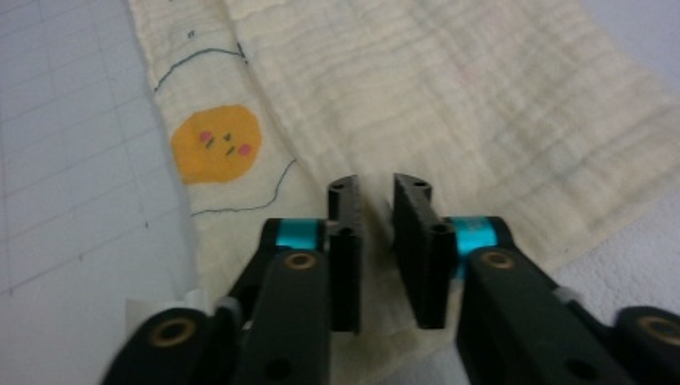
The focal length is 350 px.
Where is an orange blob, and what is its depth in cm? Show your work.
Position in the image: (215, 141)
Edge pixels: (175, 156), (261, 134)
Span in the image = √((261 - 175)² + (156 - 134)²) = 89 px
Physical span ≈ 3.4 cm
Depth = focal length × physical span / span in the image = 350 × 3.4 / 89 = 13.4 cm
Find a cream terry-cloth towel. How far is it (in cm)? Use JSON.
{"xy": [480, 95], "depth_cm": 13.2}
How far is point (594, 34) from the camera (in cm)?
14.0
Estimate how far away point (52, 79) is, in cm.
15.8
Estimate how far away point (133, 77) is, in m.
0.153
